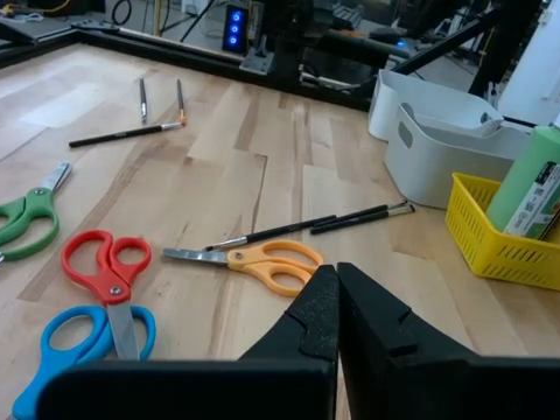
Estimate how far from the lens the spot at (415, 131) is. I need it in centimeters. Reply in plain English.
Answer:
The spot at (415, 131) is at a depth of 42.0 cm.
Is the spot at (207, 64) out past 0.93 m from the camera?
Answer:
no
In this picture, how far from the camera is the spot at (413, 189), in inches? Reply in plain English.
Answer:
Measured from the camera, the spot at (413, 189) is 17.1 in away.
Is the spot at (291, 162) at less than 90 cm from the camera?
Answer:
yes
